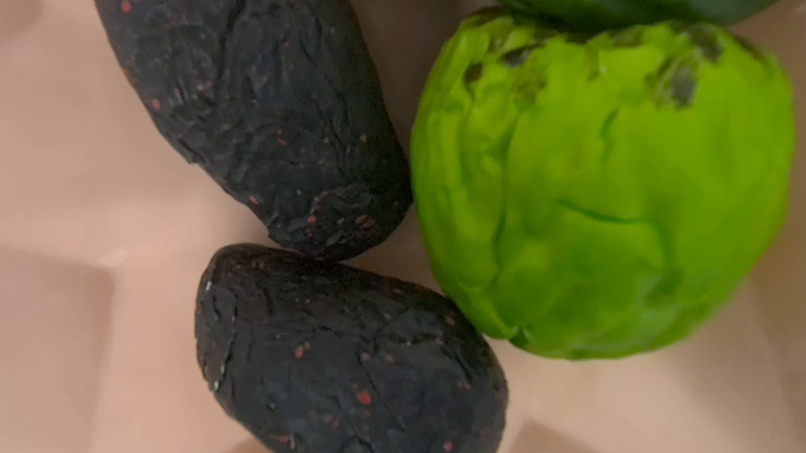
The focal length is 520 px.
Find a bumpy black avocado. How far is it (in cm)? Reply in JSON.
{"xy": [345, 362], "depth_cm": 10.6}
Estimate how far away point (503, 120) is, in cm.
8.8
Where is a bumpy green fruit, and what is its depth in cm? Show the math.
Location: (601, 153)
Edges: (588, 358), (610, 32)
Span in the image = sqrt((610 - 588)**2 + (358 - 32)**2) = 327 px
Physical span ~ 5.5 cm
Depth = focal length * physical span / span in the image = 520 * 5.5 / 327 = 8.7 cm
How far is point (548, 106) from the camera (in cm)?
8.3
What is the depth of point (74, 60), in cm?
13.6
